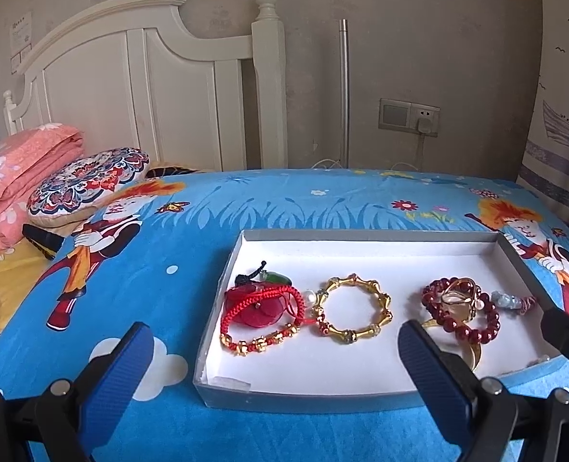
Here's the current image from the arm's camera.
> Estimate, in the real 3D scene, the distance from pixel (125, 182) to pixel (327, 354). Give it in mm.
623
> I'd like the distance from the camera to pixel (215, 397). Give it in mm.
156
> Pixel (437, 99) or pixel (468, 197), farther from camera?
pixel (437, 99)
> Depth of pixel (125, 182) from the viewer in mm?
627
